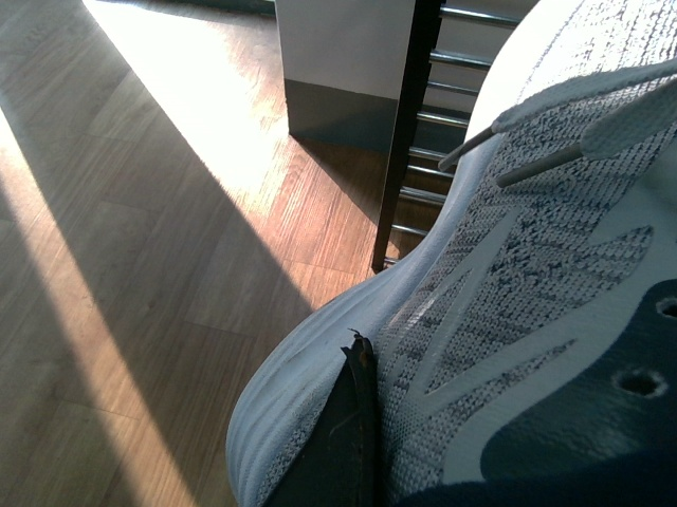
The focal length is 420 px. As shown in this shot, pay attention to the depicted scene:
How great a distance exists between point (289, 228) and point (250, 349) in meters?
0.200

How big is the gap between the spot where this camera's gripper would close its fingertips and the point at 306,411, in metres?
0.024

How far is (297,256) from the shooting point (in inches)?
25.44

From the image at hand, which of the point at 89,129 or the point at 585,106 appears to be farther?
the point at 89,129

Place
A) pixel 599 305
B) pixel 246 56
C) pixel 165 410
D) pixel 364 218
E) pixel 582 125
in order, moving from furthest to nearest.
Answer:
pixel 246 56 > pixel 364 218 > pixel 165 410 > pixel 582 125 > pixel 599 305

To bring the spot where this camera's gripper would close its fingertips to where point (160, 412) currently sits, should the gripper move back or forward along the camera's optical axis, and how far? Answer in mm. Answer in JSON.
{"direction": "forward", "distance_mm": 437}

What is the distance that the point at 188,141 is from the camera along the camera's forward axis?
759mm

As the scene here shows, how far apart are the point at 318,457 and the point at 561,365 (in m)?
0.040

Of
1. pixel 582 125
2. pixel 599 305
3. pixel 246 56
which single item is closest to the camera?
pixel 599 305

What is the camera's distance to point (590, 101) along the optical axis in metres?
0.100

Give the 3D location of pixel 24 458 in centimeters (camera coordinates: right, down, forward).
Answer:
(-38.3, 24.4, 51.2)

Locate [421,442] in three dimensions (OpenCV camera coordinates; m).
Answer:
(0.013, 0.029, 0.066)

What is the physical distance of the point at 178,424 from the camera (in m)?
0.533

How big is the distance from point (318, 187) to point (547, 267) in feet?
2.137

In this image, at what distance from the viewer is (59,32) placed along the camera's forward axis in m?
0.894

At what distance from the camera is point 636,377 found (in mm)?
61

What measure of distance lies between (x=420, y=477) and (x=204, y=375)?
54.8cm

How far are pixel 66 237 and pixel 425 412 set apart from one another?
735 mm

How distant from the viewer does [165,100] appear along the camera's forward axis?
0.808m

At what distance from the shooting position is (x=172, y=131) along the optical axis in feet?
2.525

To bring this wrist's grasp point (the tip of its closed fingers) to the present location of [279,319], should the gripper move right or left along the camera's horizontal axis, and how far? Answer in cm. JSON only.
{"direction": "left", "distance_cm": 9.1}

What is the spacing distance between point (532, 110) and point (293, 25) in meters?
0.573

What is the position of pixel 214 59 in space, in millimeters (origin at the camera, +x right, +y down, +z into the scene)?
(-257, -416, 871)

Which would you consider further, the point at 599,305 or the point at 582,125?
the point at 582,125

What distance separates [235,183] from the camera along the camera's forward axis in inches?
28.07

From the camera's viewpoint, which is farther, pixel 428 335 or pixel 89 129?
pixel 89 129

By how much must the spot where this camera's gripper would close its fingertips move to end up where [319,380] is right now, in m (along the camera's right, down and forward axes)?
(-0.014, 0.010, 0.007)
